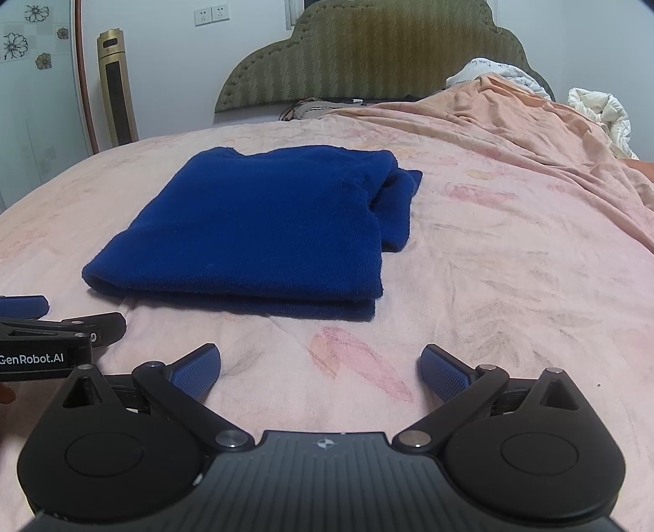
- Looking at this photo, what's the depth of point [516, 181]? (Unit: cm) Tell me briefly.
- Roughly 32.1 centimeters.
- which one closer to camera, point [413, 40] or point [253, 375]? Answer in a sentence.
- Point [253, 375] is nearer.
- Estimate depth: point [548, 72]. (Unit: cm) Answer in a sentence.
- I'd estimate 137.8 centimeters.
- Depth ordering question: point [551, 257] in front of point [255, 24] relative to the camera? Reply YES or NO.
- YES
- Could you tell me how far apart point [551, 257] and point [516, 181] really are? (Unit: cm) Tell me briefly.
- Best guess: 16.6 centimeters.
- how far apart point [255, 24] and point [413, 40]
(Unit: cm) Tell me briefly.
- Approximately 78.9 centimeters.
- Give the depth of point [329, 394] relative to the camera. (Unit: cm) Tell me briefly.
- Depth: 12.7 centimeters.
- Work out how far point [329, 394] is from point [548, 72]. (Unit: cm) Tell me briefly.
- ~236.1 centimeters
